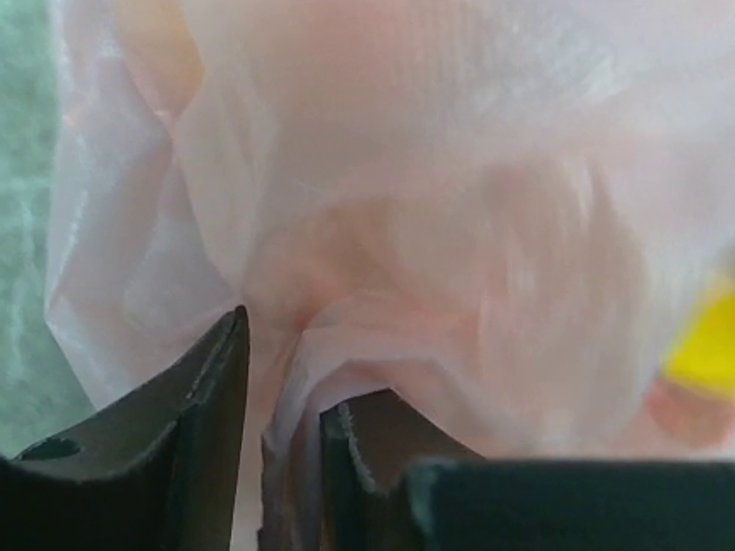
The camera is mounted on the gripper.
point 480,106 depth value:
6.3 inches
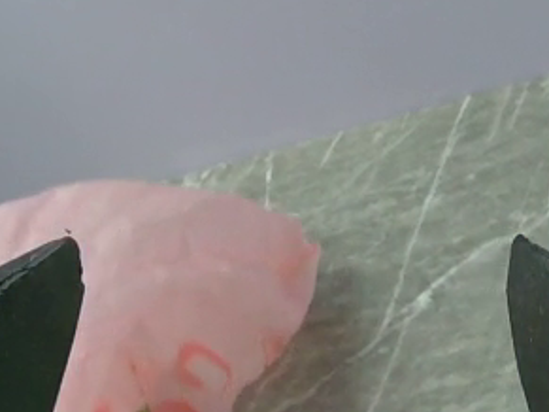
point 391,337 depth value:
23.6 inches
